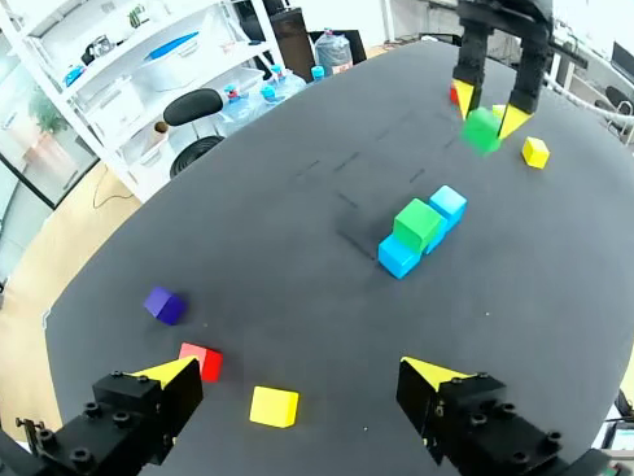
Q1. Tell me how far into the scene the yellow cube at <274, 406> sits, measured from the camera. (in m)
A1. The depth is 0.179 metres.

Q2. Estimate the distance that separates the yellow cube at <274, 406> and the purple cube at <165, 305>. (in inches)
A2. roughly 6.1 inches

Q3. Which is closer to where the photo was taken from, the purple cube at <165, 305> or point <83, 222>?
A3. It looks like the purple cube at <165, 305> is nearer.

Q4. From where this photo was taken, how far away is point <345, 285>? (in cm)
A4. That's 25.7 centimetres.

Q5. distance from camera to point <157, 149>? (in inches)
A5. Close to 49.0 inches.

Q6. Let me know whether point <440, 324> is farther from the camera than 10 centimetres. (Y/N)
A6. Y

